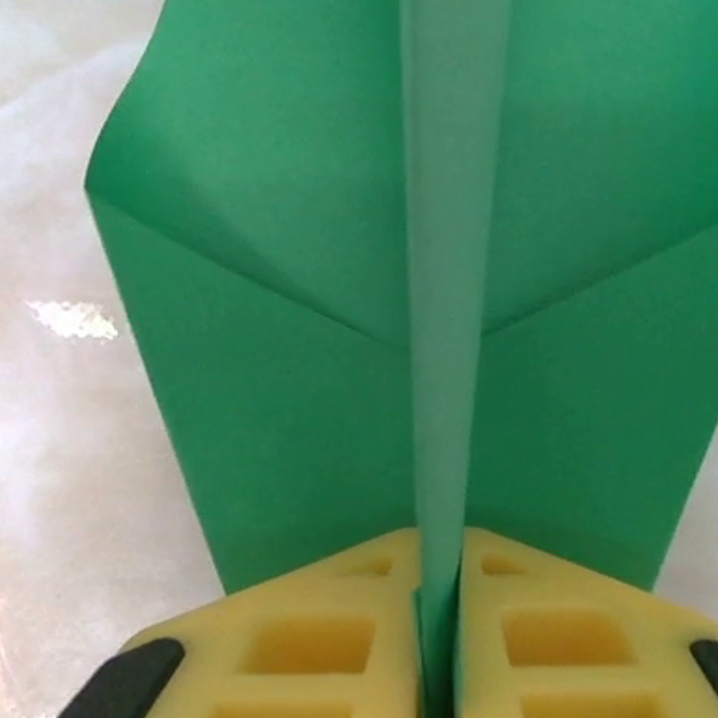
Question: What forward advance puts the fingertips level with the paper plane near (455, 204)? Use metres. Leave out the unit.
Answer: 0.019

Question: In the image from the wrist camera, what shift lines the gripper up on the paper plane near (455, 204)? Use metres. Leave out the unit. Positive means right and up.
Answer: 0.002, 0.041

